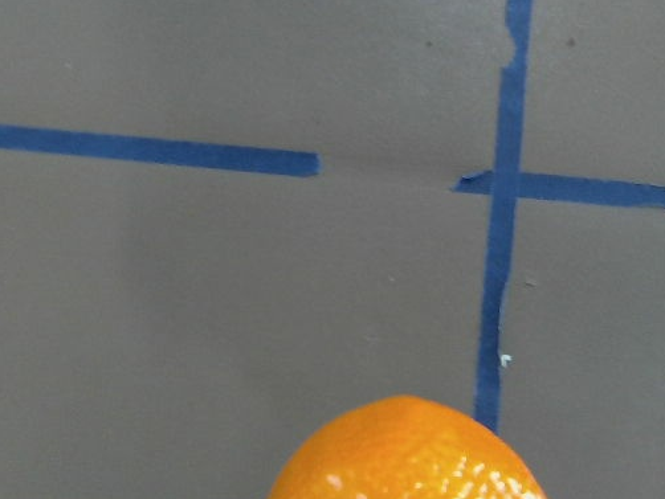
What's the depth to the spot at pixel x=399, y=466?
13.7 cm.
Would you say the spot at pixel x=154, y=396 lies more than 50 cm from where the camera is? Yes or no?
No.
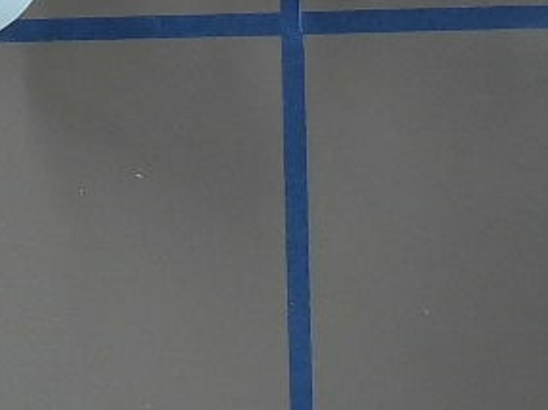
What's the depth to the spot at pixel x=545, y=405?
39.7 cm.
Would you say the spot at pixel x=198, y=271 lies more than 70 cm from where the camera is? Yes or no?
No.
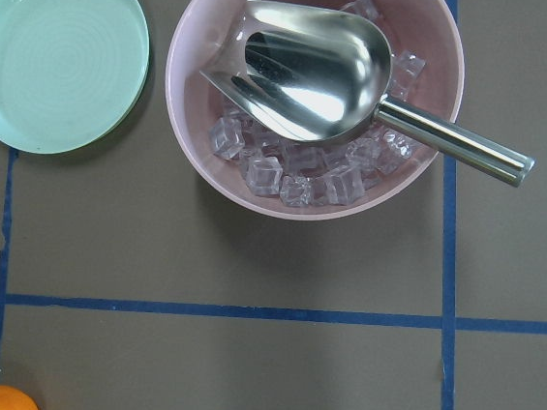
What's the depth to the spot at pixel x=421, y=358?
36.5 cm.
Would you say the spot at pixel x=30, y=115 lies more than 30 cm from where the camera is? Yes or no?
Yes.
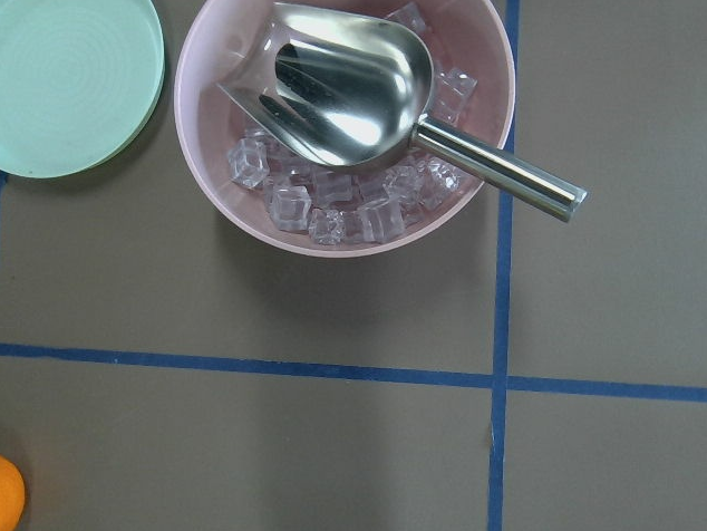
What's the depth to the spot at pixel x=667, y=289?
36.6 cm.
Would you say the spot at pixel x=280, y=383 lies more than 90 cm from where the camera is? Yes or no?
No.
